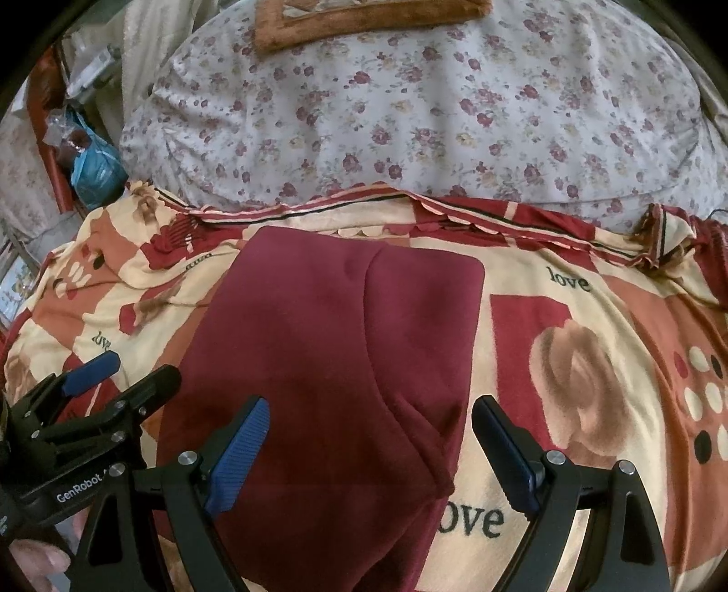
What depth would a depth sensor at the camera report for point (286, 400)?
136 millimeters.
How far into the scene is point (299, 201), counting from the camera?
407 millimeters.
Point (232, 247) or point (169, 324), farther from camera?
Point (232, 247).
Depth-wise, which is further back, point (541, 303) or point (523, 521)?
Point (541, 303).
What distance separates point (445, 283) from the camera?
164 millimeters.
